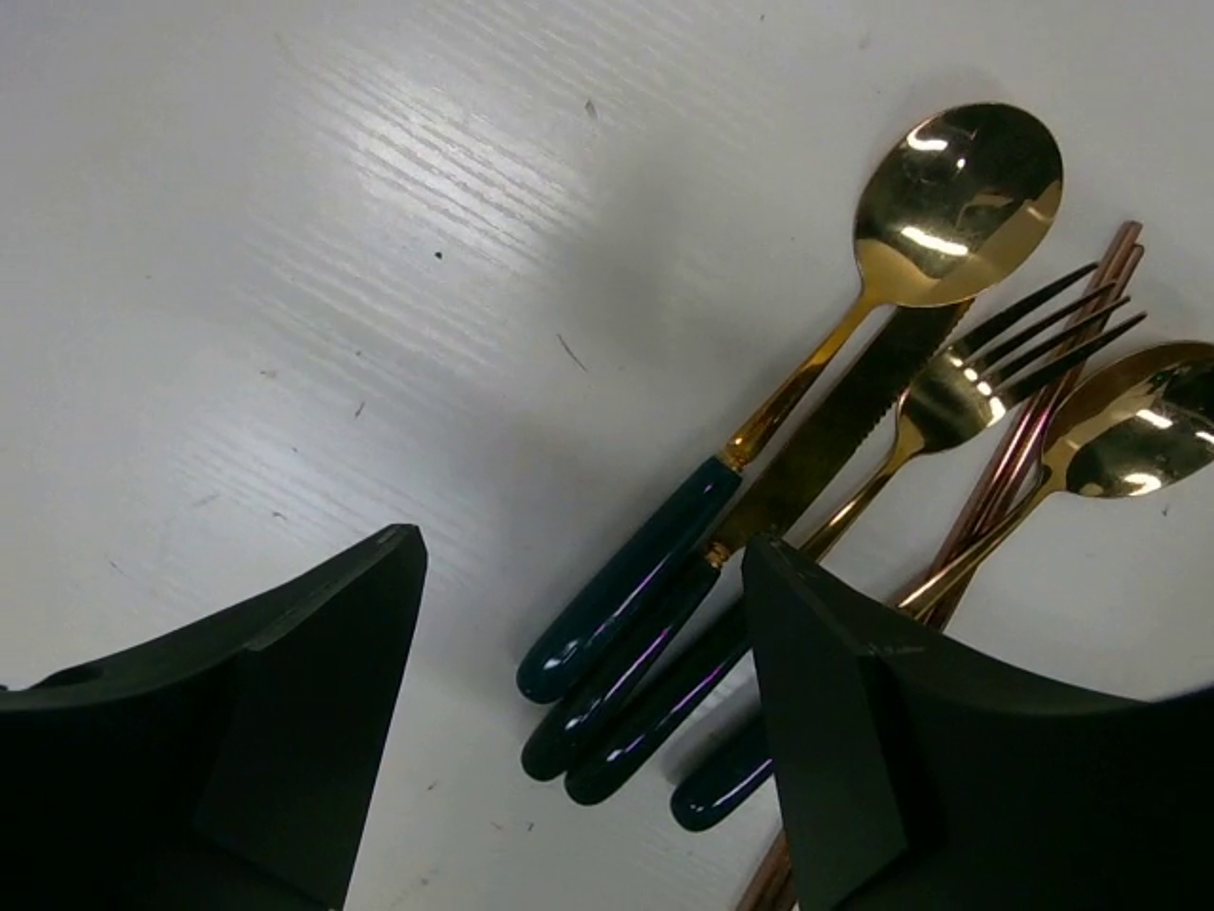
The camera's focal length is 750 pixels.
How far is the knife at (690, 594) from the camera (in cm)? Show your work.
Physical span ≈ 16.4 cm
Edge pixels: (534, 776), (938, 308)
Apparent span = √((938 - 534)² + (776 - 308)²) = 618 px
Distance = focal length · physical span / apparent span = 750 · 16.4 / 618 = 19.9 cm
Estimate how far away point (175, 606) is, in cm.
20.4
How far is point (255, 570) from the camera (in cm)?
20.2
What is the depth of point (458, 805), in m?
0.222
